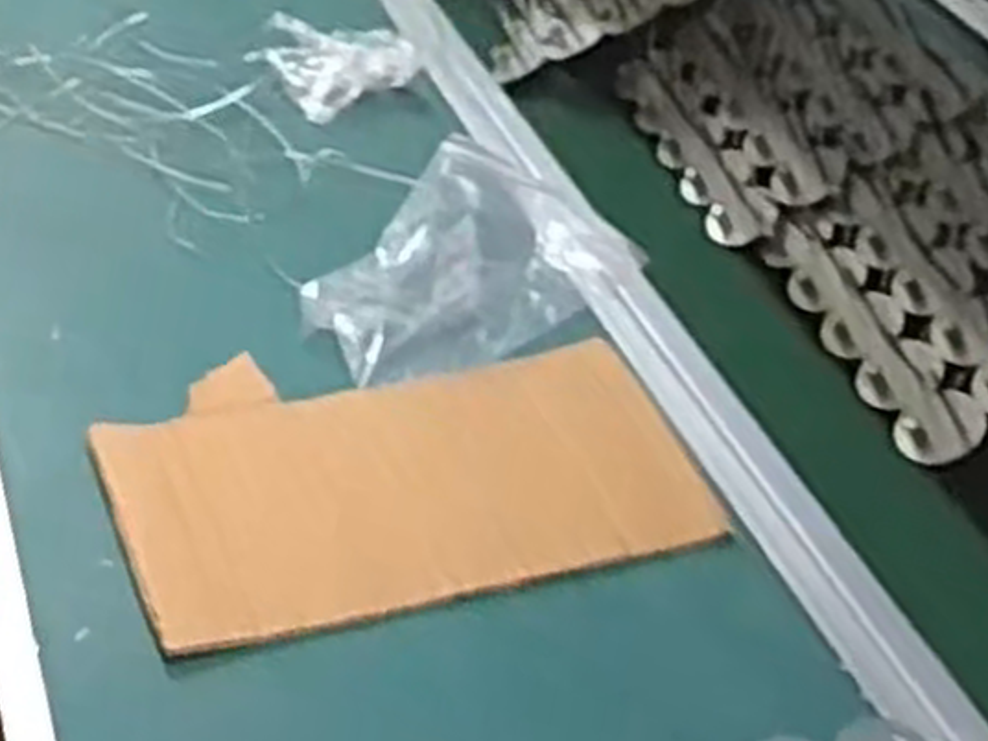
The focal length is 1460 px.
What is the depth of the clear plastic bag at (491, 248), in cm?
85.8
